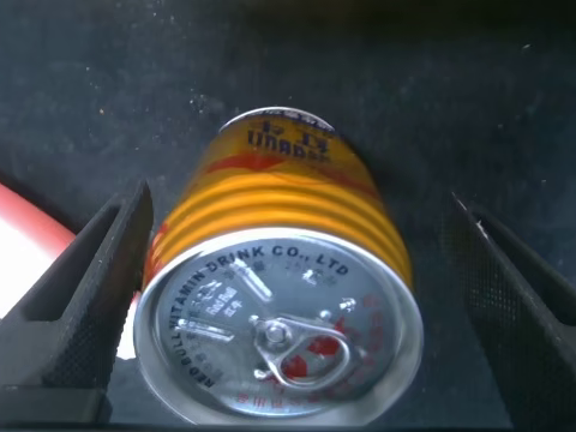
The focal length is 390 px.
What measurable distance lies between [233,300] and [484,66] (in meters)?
0.118

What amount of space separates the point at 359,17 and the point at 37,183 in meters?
0.138

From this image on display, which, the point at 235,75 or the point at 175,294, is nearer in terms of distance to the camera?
the point at 175,294

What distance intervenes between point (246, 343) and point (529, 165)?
130 mm

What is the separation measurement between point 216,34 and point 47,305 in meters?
0.099

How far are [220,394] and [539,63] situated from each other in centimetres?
14.6

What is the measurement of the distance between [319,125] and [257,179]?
0.180ft

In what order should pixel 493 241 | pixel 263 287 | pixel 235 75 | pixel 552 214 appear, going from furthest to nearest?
pixel 552 214 > pixel 235 75 > pixel 493 241 > pixel 263 287

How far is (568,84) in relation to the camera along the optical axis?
0.140 meters

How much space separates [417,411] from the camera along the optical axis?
214mm

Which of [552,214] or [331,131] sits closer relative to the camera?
[331,131]

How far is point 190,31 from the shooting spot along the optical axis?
130mm

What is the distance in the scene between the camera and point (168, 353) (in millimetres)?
89

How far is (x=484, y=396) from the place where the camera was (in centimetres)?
20.9

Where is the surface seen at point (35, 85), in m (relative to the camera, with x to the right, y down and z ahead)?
(-0.092, -0.048, 0.136)

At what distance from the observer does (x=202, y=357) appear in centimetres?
8.9

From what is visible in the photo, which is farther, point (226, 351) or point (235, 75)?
point (235, 75)

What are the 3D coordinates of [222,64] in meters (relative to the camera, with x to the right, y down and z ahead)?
(-0.023, -0.053, 0.135)

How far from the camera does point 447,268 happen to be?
0.570ft

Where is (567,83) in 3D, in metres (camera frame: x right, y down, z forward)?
(0.096, -0.046, 0.140)

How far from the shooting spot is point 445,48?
134mm

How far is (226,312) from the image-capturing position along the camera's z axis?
0.277 feet

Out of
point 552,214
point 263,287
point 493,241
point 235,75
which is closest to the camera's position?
point 263,287
